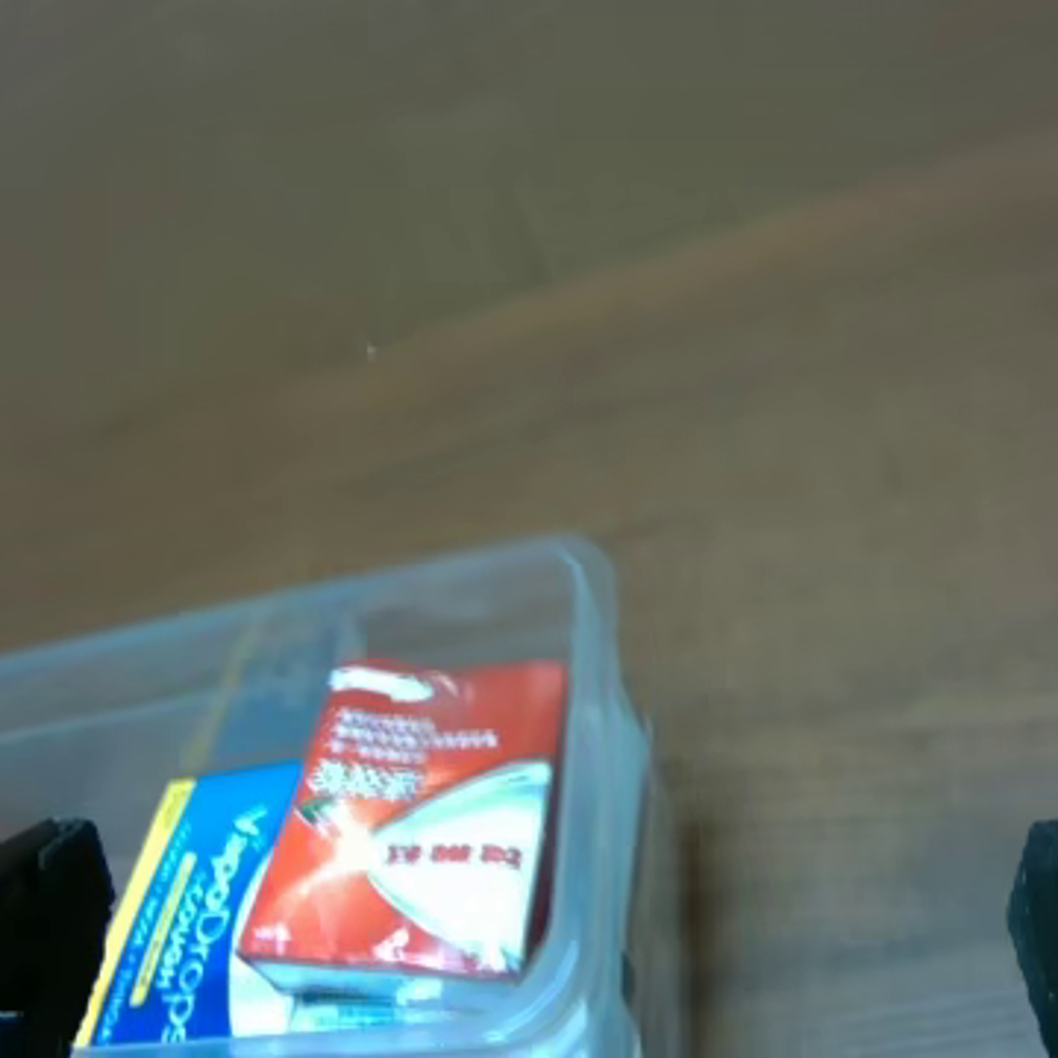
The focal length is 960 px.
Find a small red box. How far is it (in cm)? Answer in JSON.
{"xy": [395, 897], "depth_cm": 22.8}
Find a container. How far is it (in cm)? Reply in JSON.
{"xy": [42, 733], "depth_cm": 33.9}
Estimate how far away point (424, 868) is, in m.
0.232
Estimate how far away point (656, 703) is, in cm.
33.4
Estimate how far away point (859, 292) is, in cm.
47.6
